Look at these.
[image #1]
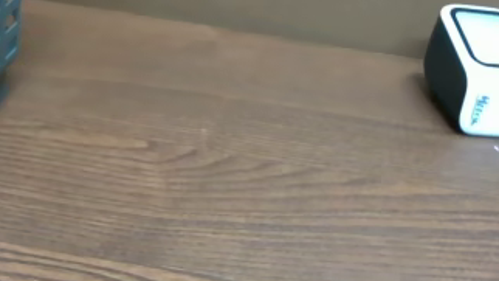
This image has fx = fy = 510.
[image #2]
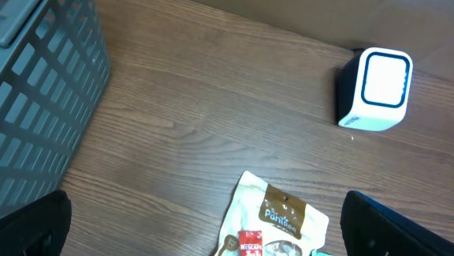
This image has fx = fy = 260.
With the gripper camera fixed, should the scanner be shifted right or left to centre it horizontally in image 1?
left

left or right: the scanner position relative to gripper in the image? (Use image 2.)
right

